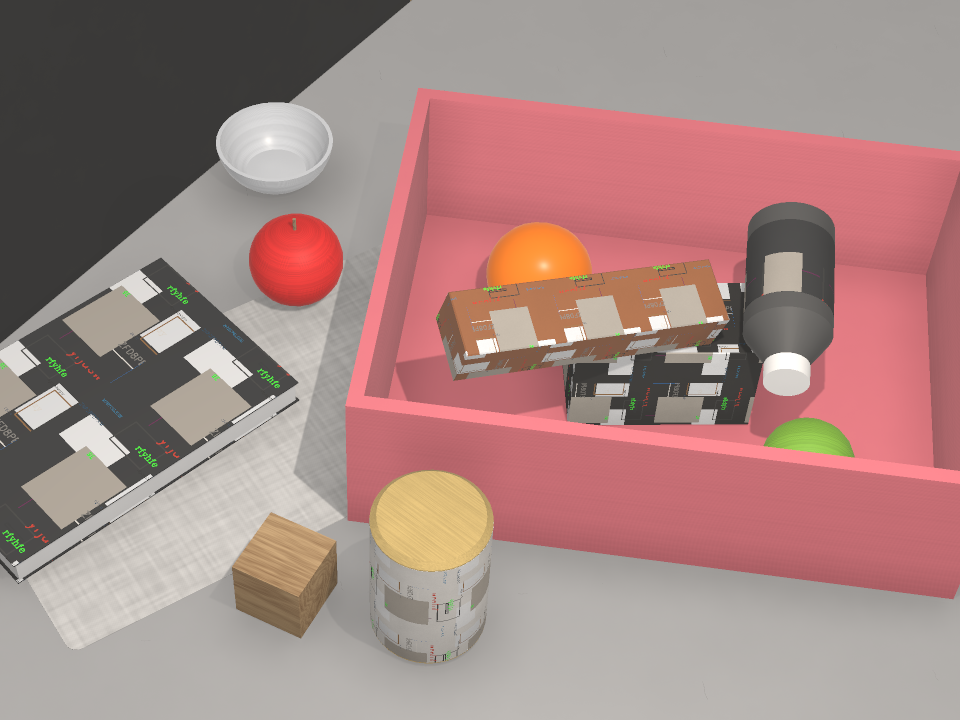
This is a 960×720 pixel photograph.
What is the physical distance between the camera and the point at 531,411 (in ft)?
4.217

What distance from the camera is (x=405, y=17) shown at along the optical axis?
156.6 cm

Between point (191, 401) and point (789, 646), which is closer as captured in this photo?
point (789, 646)

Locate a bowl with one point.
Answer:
[274, 147]

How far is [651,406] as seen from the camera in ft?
4.153

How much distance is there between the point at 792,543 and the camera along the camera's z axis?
1178mm

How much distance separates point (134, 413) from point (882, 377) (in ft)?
1.732

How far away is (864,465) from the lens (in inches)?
44.00

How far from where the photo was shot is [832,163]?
1.317m

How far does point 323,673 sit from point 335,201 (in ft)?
1.371

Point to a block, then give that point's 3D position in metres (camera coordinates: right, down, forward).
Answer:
(285, 574), at (-0.120, 0.132, 1.135)

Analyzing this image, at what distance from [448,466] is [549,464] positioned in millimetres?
65

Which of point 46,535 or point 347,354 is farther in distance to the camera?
point 347,354

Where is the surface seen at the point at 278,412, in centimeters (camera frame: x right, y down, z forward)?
(-14.0, 3.6, 127.7)

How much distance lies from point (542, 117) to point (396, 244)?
0.170 m

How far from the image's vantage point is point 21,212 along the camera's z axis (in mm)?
1725

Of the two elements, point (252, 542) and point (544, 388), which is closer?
point (252, 542)

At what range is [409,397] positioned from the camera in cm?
128.9

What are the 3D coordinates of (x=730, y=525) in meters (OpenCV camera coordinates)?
(0.159, 0.105, 1.172)
